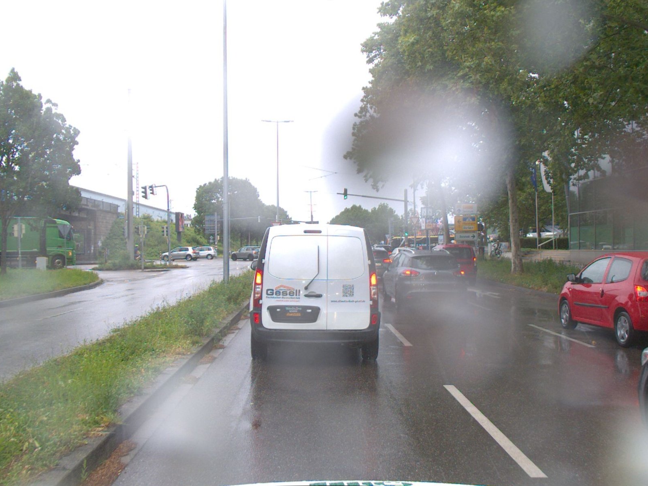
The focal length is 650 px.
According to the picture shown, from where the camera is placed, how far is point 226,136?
1867cm

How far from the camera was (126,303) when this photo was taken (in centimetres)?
1938

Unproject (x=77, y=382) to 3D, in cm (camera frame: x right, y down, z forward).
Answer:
(-222, 120, 591)

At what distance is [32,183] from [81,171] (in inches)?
108

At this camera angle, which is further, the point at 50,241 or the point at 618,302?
the point at 50,241

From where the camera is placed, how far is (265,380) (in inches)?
322

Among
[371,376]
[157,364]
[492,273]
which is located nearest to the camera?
[157,364]

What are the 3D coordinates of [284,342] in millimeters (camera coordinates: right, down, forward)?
(-505, 1193, 8296)

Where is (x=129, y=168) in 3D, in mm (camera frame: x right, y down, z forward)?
(-14748, -5374, 49725)

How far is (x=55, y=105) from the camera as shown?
2890 cm

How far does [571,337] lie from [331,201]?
543cm

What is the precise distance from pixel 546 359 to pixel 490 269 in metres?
24.0

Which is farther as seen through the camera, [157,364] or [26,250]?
[26,250]

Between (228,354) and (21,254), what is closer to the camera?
(228,354)

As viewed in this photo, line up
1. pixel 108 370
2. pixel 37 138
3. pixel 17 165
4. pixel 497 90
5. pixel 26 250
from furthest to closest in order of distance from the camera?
pixel 26 250, pixel 17 165, pixel 37 138, pixel 497 90, pixel 108 370

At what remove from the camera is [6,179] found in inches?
1275

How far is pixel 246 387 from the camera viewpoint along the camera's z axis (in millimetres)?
8016

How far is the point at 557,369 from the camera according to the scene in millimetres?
8375

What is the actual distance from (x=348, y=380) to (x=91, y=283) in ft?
79.6

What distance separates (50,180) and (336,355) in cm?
2442

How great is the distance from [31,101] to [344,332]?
25.2 metres

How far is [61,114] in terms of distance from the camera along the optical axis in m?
29.0

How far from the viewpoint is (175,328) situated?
30.7 feet
